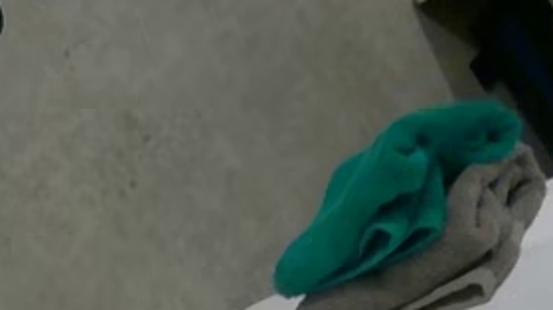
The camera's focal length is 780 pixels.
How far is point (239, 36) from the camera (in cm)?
122.2
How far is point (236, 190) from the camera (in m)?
1.09
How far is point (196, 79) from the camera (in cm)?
111.2
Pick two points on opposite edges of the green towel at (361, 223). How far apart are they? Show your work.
Actual size ≈ 25.0 cm
Opposite edges: (277, 291), (505, 108)
Size in the image = √((505 − 277)² + (291 − 108)²) = 292 px
